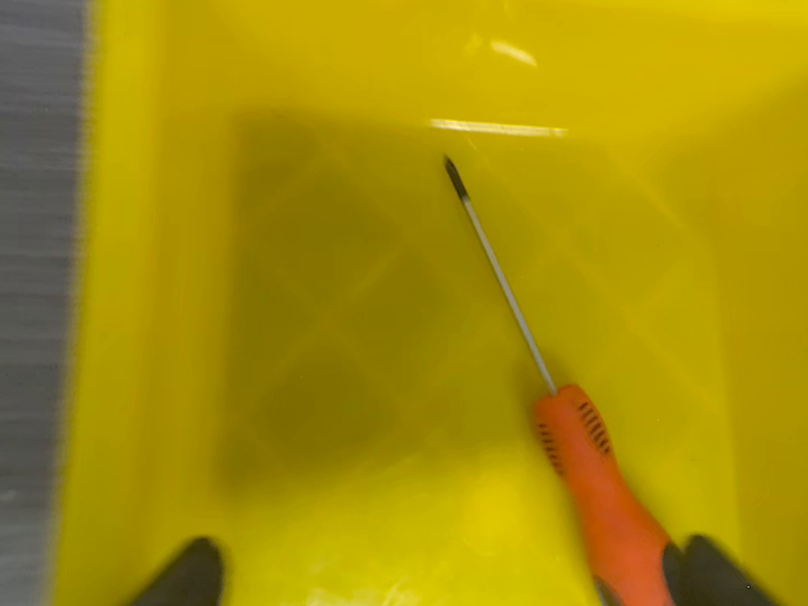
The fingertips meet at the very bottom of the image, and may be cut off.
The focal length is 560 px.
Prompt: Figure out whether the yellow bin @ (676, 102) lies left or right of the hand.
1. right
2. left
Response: 1

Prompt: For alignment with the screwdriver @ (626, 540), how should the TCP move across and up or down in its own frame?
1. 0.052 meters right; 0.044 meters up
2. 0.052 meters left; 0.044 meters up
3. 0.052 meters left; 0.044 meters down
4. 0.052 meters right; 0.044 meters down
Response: 4

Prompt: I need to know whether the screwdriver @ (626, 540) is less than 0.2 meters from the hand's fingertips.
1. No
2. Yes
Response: 2

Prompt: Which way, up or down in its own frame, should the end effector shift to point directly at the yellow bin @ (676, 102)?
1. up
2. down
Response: 1

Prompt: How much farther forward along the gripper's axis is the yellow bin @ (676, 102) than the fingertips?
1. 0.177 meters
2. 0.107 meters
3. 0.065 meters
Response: 2

